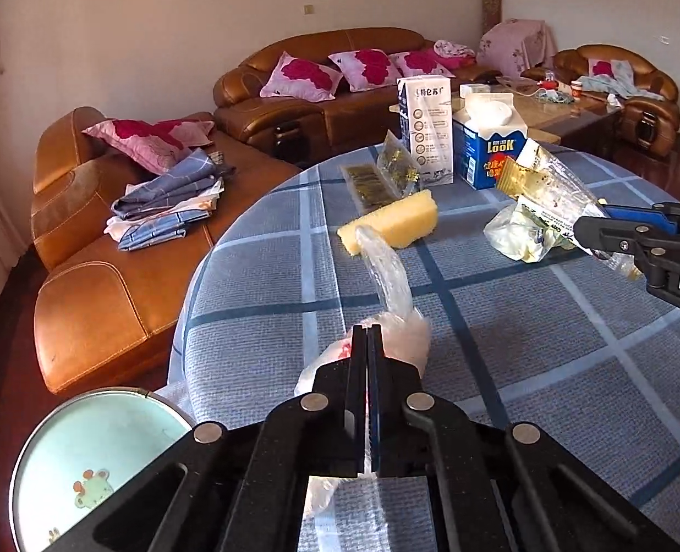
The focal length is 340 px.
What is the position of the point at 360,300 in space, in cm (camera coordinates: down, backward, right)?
(1.8, -25.4, 1.5)

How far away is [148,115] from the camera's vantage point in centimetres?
195.8

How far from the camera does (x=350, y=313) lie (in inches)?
9.63

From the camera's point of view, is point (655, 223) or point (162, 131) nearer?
point (655, 223)

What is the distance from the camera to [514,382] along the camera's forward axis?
0.18 meters

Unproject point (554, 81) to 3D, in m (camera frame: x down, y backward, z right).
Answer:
(-1.092, -1.403, 1.202)

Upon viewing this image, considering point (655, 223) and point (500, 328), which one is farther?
point (500, 328)

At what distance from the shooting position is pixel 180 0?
1.61m

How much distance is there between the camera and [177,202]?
861 millimetres

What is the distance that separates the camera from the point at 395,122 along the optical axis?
6.344ft

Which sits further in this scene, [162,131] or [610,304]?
[162,131]

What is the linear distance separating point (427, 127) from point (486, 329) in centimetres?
23.4

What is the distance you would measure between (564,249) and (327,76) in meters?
2.17

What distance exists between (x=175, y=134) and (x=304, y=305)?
1.60 meters

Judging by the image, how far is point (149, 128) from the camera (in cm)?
123.4

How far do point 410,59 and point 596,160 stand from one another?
7.770 feet

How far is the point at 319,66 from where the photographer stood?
2.00 m

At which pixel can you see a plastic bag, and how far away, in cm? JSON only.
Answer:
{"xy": [392, 325], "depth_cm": 17.2}
